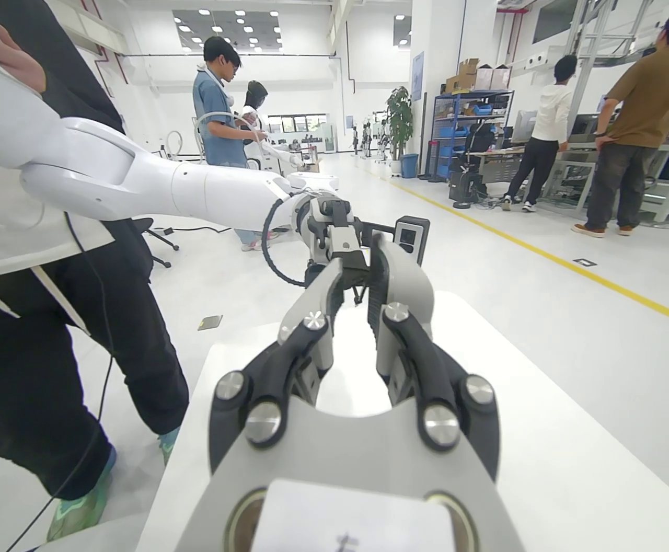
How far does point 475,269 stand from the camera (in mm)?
1965

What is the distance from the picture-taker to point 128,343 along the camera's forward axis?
0.62 meters

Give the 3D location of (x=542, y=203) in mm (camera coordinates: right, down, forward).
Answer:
(2711, -789, 3366)

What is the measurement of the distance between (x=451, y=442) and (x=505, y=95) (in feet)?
18.16

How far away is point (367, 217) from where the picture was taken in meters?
3.22

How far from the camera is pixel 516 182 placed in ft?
10.25

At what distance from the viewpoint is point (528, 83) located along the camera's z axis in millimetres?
4918

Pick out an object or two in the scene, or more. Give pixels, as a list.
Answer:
- zip tie (358,296)

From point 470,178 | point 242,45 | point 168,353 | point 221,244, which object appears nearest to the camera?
point 168,353

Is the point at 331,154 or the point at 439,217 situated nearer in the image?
the point at 439,217

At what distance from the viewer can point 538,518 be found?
0.26 metres

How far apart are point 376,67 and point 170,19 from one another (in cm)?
466.7

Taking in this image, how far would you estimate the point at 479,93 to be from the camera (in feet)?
12.74

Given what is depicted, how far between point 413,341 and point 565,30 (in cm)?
775.3

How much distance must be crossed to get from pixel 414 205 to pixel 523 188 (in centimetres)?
155.5

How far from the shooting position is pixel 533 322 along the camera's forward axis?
141.1cm

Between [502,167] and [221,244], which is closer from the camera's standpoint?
[221,244]

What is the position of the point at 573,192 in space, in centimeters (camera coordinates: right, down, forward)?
(296.2, -88.7, 315.6)
